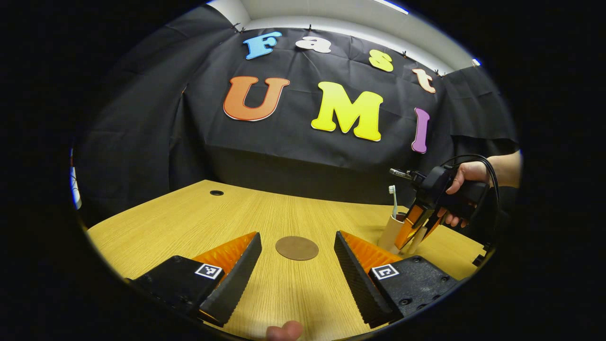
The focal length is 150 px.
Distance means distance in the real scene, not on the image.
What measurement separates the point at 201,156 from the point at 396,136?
93.2 centimetres

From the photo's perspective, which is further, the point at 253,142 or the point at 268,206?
the point at 253,142

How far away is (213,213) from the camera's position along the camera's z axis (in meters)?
0.34

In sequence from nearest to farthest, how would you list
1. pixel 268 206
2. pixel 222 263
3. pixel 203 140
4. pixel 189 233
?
pixel 222 263
pixel 189 233
pixel 268 206
pixel 203 140

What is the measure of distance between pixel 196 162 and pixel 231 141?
0.698 ft

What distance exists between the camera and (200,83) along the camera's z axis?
487 millimetres

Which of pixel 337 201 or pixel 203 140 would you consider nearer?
pixel 203 140

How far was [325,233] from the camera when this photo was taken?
1.187 feet

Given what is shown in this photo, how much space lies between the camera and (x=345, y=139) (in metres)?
0.64

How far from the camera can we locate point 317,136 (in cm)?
62.7

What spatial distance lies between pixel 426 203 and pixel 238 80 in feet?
2.84

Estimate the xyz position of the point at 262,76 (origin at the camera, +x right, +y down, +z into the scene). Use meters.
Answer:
(-0.184, -0.532, 0.570)

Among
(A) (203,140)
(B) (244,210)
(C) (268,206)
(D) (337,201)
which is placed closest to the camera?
(B) (244,210)

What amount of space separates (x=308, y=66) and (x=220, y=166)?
2.295ft

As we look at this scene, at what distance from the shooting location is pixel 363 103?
2.010 feet

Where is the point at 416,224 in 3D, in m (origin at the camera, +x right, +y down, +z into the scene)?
(0.227, 0.112, 0.218)

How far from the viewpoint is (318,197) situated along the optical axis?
679mm

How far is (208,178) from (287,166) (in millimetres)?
382

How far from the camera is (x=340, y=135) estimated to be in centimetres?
63.3

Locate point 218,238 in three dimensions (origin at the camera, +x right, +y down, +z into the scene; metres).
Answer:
(-0.164, 0.145, 0.242)

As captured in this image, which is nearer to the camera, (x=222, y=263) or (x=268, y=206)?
(x=222, y=263)

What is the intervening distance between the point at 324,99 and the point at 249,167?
48.2 cm

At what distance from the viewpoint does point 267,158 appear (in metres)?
0.61
